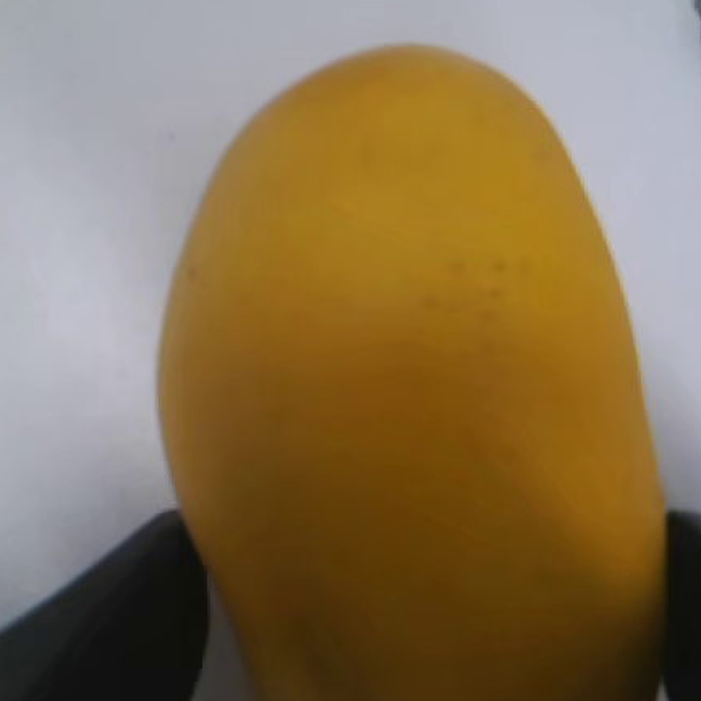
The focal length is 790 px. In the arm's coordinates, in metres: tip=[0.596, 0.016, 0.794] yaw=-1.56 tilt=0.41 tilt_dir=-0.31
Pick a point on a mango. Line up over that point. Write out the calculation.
Mango: at (403, 420)
Going straight down, the gripper lands at: (428, 589)
Offset right in the image ≈ -0.008 m
Offset up in the image ≈ 0.027 m
Image right, in the arm's axes = (cos(yaw), sin(yaw)) = (cos(-1.56), sin(-1.56)) = (0.011, -1.000)
Image up, in the arm's axes = (-sin(yaw), cos(yaw)) = (1.000, 0.011)
Move = offset right × image right + offset up × image up = -0.008 × (0.011, -1.000) + 0.027 × (1.000, 0.011) = (0.027, 0.008) m
Target = tip + move = (0.596, 0.016) + (0.027, 0.008) = (0.623, 0.024) m
Distance to move = √(0.027² + 0.008²) = 0.028 m
Lined up before the move (within 0.02 m)? 0.028 ≥ 0.02, so no
